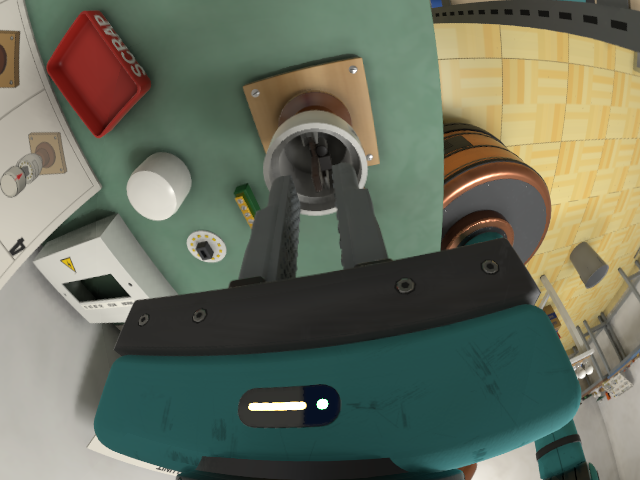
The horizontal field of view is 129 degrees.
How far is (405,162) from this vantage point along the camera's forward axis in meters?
0.267

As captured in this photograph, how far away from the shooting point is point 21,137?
6.47 inches

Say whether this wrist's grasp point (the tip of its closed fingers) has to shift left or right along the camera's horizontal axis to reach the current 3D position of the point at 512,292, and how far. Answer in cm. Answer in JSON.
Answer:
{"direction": "right", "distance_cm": 4.3}

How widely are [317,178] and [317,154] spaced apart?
0.029 m

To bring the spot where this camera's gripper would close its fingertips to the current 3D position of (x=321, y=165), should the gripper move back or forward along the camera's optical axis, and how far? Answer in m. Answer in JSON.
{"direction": "forward", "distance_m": 0.027}

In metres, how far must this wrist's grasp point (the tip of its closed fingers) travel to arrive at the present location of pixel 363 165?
0.031

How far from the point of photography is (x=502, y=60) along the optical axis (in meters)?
0.814

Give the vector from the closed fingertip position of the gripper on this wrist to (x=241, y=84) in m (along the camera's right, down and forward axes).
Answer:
(-0.065, -0.105, 0.065)

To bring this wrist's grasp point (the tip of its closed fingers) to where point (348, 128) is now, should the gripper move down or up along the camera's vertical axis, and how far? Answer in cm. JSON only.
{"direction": "up", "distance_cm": 3.5}

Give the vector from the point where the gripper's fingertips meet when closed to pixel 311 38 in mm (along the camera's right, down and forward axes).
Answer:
(-5, -134, 41)

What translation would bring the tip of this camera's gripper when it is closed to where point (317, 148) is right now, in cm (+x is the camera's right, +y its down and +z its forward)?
(0.1, -2.6, 1.6)

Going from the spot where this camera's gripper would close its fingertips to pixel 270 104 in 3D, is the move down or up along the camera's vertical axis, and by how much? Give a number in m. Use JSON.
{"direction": "up", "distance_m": 0.084}

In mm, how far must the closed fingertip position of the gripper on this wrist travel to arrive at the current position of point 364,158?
32

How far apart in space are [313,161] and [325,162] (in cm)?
1.7

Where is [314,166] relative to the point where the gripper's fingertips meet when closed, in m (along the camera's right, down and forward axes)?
(-0.001, -0.012, 0.005)

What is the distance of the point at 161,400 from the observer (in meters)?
0.048

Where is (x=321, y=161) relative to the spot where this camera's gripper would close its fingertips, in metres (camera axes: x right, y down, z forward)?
(0.003, -0.021, 0.025)

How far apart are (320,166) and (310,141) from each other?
0.018m

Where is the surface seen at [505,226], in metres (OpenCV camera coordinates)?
(0.564, -0.041, 0.741)

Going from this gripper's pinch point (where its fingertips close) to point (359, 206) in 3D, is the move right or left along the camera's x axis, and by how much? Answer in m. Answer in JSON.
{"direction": "right", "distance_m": 0.017}
